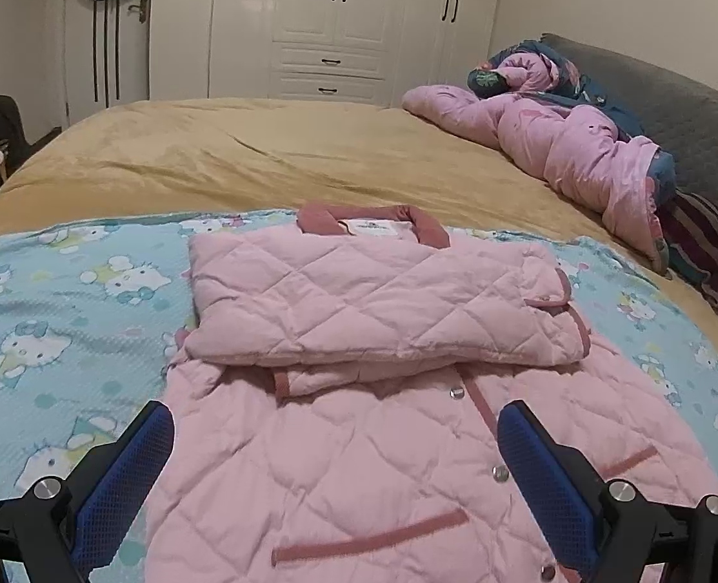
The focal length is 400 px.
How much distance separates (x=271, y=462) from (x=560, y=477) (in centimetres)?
24.9

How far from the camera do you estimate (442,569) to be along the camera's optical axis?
216 mm

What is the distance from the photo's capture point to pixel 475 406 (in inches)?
14.27

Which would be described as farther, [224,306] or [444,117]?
[444,117]

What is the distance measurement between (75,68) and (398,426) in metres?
3.50

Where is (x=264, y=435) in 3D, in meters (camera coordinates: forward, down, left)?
(0.300, 0.117, 0.075)

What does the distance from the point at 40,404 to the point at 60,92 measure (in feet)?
11.06

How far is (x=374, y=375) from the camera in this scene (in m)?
0.36

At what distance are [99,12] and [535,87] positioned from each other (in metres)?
3.02

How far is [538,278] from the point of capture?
492 mm

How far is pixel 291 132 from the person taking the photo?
113.1 centimetres

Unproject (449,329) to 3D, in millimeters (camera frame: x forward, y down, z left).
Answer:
(379, 37, -89)

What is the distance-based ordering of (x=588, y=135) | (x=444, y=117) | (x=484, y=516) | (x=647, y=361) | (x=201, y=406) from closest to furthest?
(x=484, y=516), (x=201, y=406), (x=647, y=361), (x=588, y=135), (x=444, y=117)

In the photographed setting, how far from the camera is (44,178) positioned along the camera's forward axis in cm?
66.9

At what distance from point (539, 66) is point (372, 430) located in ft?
5.29

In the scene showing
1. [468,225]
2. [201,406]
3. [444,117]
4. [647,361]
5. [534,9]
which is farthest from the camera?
[534,9]

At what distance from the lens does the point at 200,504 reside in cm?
23.0

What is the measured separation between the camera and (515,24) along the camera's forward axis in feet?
7.30

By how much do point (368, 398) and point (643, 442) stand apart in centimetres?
30.7

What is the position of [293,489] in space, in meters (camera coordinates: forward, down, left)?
(0.260, 0.144, 0.046)

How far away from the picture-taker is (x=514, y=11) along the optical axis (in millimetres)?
2186

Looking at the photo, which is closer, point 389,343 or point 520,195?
point 389,343

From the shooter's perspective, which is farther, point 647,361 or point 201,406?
point 647,361
